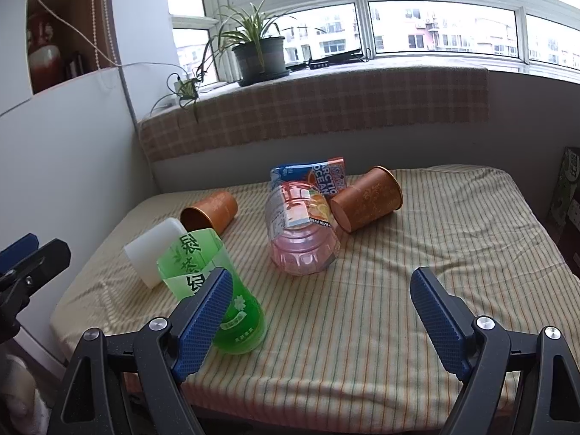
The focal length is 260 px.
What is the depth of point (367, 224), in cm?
36.6
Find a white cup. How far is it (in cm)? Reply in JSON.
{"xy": [144, 251], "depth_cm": 29.0}
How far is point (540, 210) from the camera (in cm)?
58.7
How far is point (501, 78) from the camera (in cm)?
43.9
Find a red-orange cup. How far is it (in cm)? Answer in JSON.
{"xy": [374, 195], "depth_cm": 33.6}
